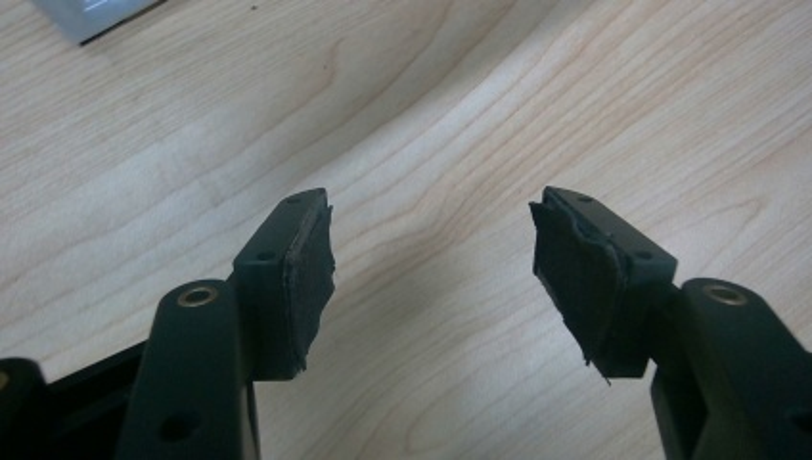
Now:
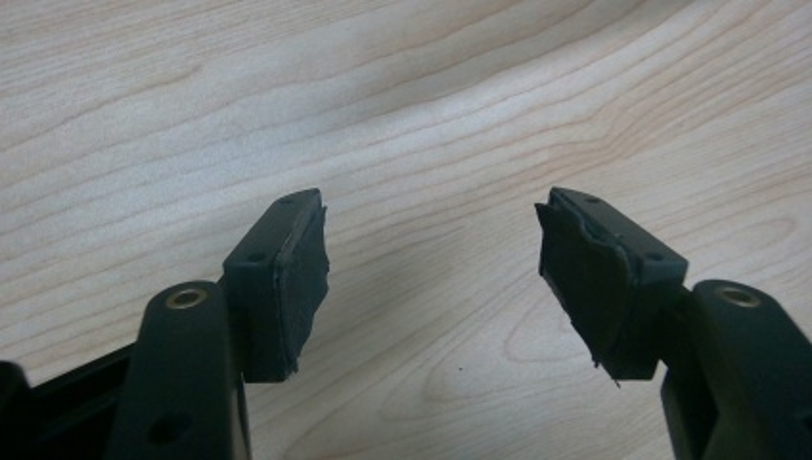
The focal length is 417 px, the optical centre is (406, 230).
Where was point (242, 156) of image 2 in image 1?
[39, 332]
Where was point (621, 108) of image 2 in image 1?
[449, 186]
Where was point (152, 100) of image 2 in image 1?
out of view
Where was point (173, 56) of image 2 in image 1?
out of view
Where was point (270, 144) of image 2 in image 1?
[69, 313]
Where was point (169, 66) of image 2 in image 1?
out of view
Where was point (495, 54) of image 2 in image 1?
[300, 158]
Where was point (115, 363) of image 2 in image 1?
on the gripper
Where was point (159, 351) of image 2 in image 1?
on the gripper
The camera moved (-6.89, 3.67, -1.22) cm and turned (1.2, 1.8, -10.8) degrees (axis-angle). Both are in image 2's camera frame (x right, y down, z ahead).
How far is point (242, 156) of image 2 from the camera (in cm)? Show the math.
Match in image 1: (39, 332)
Lens distortion: small
Without the rotation = (39, 332) rotated by (-1.2, -1.8, 10.8) degrees = (0, 270)
Shift in x = 0 - 242 = -242 px
Pixels from centre = 0 - 406 = -406 px
Depth = (focal length * move right - pixels from centre * move ahead) / shift = (417 * (-6.89) - (-406) * (-1.22)) / (-242) = (-2873.13 - 495.32) / (-242) = -3368.45 / (-242) = 13.9 cm
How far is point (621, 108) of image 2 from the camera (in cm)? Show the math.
Match in image 1: (449, 186)
Lens distortion: small
Without the rotation = (449, 186) rotated by (-1.2, -1.8, 10.8) degrees = (442, 202)
Shift in x = 442 - 621 = -179 px
Pixels from centre = 442 - 406 = 36 px
Depth = (focal length * move right - pixels from centre * move ahead) / shift = (417 * (-6.89) - 36 * (-1.22)) / (-179) = (-2873.13 - (-43.92)) / (-179) = -2829.21 / (-179) = 15.8 cm
